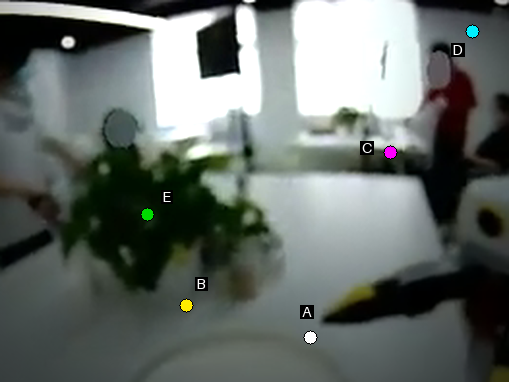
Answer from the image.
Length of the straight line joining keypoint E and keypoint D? 528.6 cm
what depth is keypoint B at 78.4 cm
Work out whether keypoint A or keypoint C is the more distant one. keypoint C
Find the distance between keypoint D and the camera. 448.2 cm
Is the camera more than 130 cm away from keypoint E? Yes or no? no
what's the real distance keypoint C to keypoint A 268.0 cm
